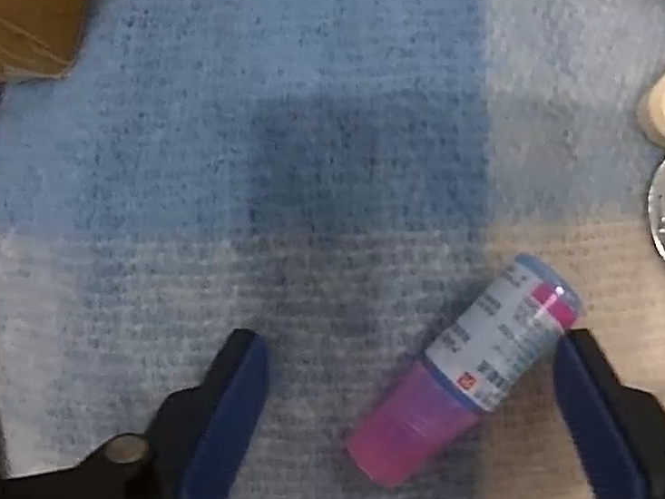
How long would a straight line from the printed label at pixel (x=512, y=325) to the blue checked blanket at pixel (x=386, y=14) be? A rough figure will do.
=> Measured point to point, the printed label at pixel (x=512, y=325) and the blue checked blanket at pixel (x=386, y=14) are 0.08 m apart.
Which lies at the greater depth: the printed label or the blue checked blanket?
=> Checking the printed label against the blue checked blanket, the farther from the camera turns out to be the blue checked blanket.
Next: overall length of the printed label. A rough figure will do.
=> The object referred to as the printed label is roughly 0.03 m long.
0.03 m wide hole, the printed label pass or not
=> yes
